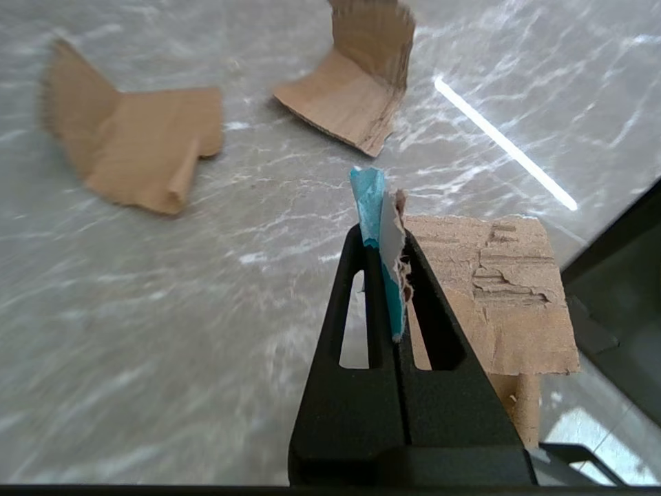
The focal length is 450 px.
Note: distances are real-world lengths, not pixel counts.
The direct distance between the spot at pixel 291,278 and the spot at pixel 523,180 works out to 18 centimeters.
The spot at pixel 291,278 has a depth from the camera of 27 centimeters.
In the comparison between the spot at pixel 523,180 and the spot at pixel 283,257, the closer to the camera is the spot at pixel 283,257.
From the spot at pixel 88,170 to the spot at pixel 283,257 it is 13 centimeters.
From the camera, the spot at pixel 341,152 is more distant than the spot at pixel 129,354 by 8 centimeters.
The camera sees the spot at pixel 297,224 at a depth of 29 centimeters.
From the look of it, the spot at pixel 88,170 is 28 centimeters from the camera.
